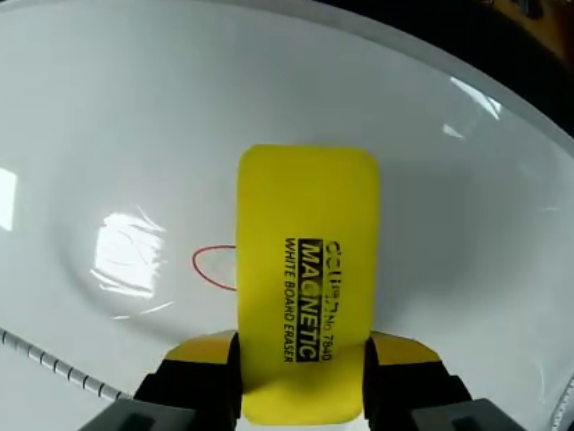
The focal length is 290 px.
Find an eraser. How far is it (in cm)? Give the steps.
Position in the image: (307, 237)
Edges: (235, 283), (373, 288)
Span in pixels = sqrt((373 - 235)^2 + (288 - 283)^2) = 138 px
Physical span: about 4.3 cm
Distance from the camera = focal length * physical span / span in pixels = 290 * 4.3 / 138 = 9.0 cm
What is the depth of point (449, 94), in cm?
15.2
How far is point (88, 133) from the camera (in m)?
0.138
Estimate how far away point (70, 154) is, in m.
0.138
